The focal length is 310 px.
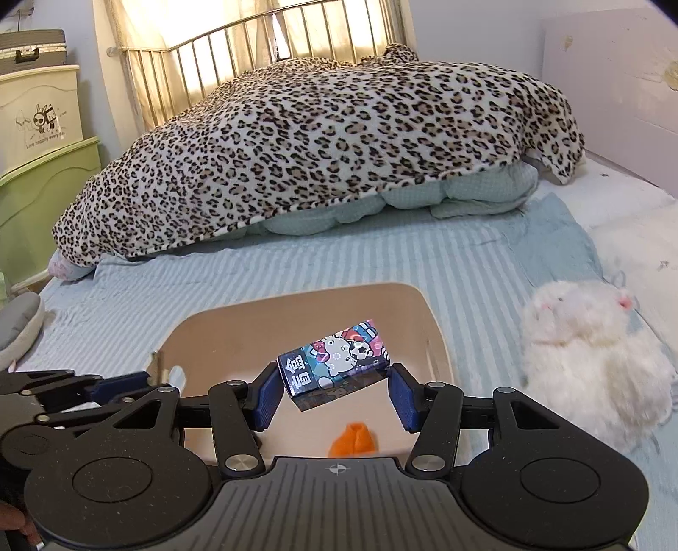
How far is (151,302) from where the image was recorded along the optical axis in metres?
0.62

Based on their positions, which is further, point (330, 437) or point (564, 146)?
point (564, 146)

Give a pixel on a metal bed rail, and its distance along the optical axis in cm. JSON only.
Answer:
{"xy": [230, 48], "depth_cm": 140.7}

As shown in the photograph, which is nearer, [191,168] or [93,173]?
[191,168]

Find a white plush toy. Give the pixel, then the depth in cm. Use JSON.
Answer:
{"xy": [593, 348], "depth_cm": 22.6}

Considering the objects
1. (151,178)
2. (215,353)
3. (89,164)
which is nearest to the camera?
(215,353)

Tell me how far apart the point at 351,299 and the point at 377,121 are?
41.6cm

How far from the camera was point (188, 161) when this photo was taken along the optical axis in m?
0.66

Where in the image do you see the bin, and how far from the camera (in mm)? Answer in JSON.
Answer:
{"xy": [437, 335], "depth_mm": 270}

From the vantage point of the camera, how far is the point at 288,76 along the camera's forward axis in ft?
2.28

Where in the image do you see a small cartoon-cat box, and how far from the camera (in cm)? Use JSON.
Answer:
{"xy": [335, 365], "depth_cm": 12.8}

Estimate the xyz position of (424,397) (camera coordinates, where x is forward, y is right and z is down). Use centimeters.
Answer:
(9.9, 2.9, 3.3)

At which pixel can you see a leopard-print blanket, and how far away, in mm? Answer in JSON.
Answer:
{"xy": [331, 140], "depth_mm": 586}

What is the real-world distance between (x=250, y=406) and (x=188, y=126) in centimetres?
86.5

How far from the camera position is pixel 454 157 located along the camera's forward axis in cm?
57.0

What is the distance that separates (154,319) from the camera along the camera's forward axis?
1.825ft

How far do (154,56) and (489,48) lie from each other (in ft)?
6.02

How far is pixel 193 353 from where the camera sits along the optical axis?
37.1cm

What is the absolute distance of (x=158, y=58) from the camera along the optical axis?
1.30m

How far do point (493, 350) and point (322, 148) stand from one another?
492 mm

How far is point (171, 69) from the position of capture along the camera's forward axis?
1434mm

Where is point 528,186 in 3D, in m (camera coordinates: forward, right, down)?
(0.618, 0.453, -0.263)
